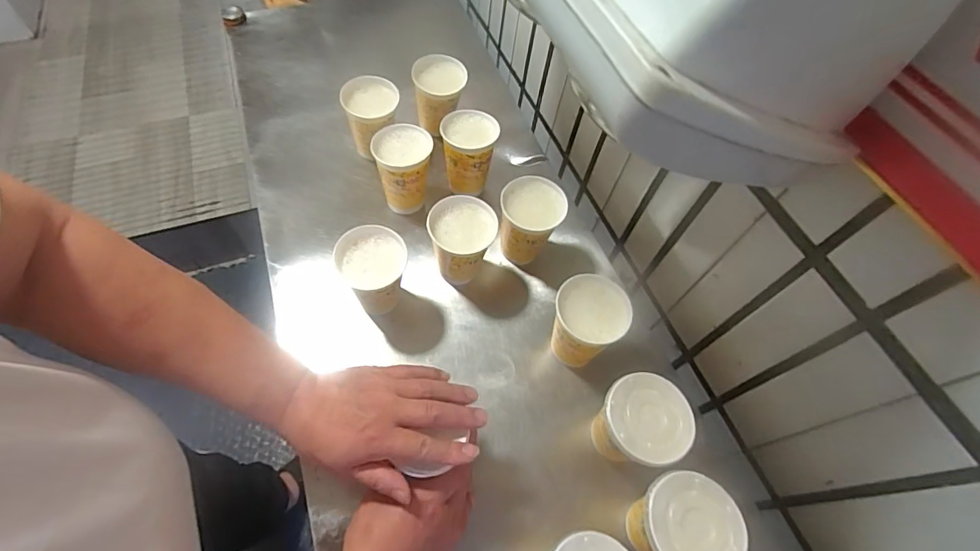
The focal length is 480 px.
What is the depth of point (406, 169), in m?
0.611
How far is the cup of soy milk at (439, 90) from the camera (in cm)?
72.8
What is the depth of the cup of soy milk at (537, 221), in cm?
61.6
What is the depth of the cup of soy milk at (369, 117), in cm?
68.3
